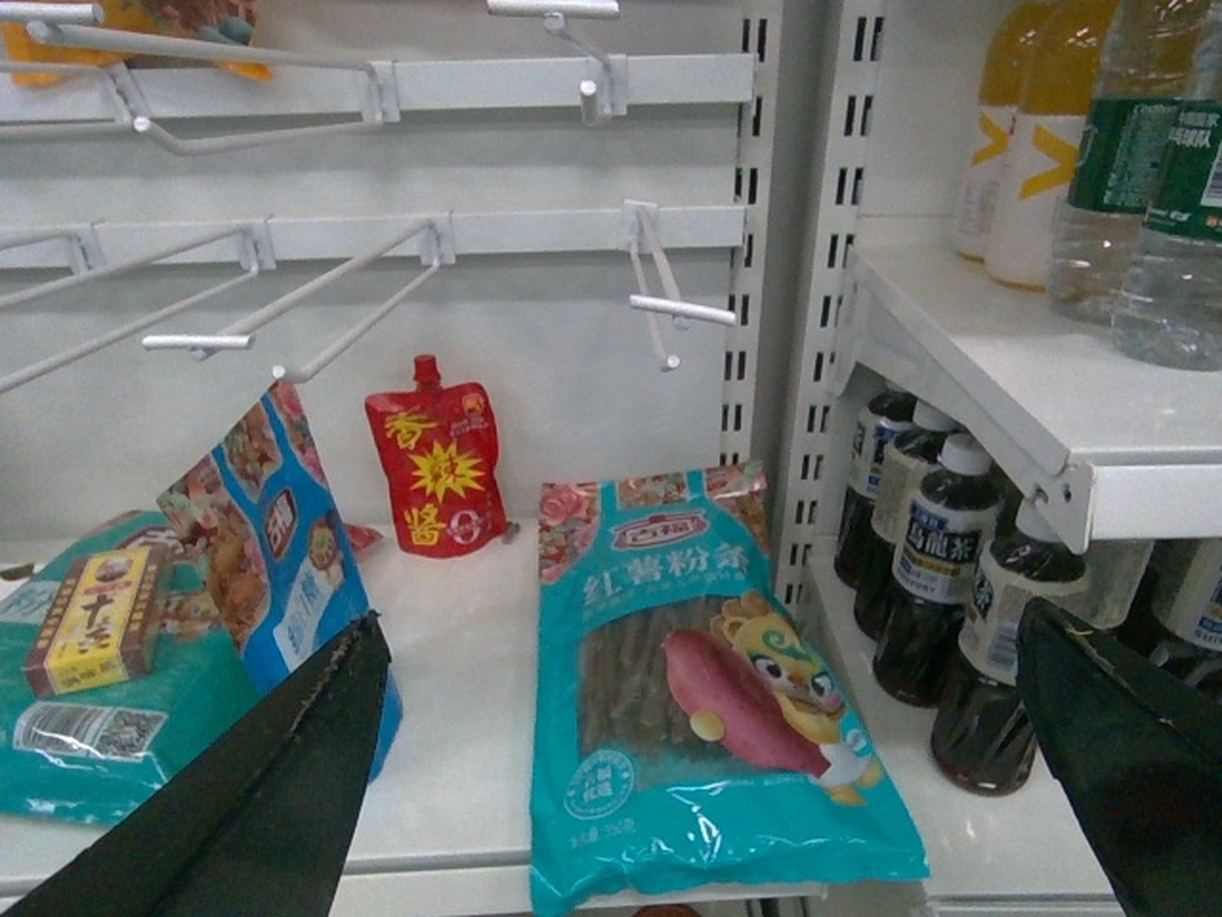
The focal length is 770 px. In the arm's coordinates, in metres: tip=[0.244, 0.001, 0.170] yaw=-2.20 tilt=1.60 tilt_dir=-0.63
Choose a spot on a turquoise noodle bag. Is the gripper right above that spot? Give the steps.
Turquoise noodle bag: pixel (707, 688)
Where the gripper would land: below the image
Gap right in the image ≈ 0.036 m
Gap up in the image ≈ 0.260 m
Image right, in the arm's axes = (cos(yaw), sin(yaw)) = (cos(-2.20), sin(-2.20)) = (-0.589, -0.808)
Image up, in the arm's axes = (-sin(yaw), cos(yaw)) = (0.808, -0.589)
Move = gap right × image right + gap up × image up = 0.036 × (-0.589, -0.808) + 0.260 × (0.808, -0.589) = (0.189, -0.182) m
Goal = tip + move = (0.244, 0.001) + (0.189, -0.182) = (0.433, -0.181) m
Length of the move = √(0.189² + (-0.182)²) = 0.262 m
Lined up (within 0.02 m)? 0.262 ≥ 0.02, so no
